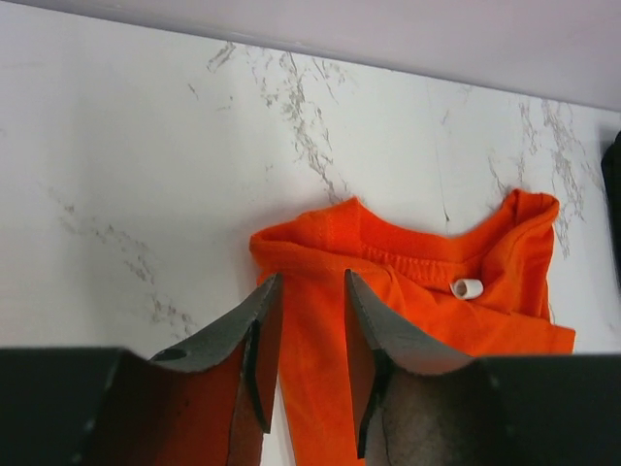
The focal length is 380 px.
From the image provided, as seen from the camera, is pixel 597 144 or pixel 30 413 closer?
pixel 30 413

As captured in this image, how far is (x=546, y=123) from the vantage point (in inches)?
12.52

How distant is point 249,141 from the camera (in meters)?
0.171

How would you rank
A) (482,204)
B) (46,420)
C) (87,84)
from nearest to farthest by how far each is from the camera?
(46,420) < (87,84) < (482,204)

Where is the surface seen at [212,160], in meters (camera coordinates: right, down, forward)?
(-0.044, -0.031, 0.161)

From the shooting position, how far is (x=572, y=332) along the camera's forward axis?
27.0 cm

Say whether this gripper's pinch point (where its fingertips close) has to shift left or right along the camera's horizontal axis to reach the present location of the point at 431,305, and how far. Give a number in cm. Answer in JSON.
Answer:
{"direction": "right", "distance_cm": 6.4}

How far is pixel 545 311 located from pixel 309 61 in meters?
0.239

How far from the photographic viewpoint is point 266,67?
178mm

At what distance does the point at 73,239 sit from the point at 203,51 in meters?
0.093

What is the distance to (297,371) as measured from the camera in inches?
6.52

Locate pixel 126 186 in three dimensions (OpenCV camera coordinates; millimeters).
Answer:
(-71, -18, 142)

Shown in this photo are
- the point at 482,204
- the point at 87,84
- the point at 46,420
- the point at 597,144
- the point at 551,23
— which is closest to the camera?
the point at 46,420

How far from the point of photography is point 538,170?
1.001 feet

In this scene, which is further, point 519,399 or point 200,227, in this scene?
point 200,227

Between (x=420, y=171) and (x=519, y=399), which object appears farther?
(x=420, y=171)

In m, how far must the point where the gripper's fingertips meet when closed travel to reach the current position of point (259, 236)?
0.032

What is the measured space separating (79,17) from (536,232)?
28.5cm

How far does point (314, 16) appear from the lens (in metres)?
0.167

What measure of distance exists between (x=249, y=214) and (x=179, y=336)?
0.191 feet

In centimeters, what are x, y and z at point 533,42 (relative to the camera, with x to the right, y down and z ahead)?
(12.6, -11.1, 21.8)

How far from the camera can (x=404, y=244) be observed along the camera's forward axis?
20.4 centimetres

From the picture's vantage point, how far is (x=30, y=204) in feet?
0.414

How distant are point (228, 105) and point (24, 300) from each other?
106mm

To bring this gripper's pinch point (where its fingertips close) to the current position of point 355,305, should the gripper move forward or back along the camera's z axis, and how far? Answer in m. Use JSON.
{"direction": "back", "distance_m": 0.034}

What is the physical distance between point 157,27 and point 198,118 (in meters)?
0.040

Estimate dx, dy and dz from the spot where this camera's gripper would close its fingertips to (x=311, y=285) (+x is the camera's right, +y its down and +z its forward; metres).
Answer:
(0.000, 0.003, 0.015)
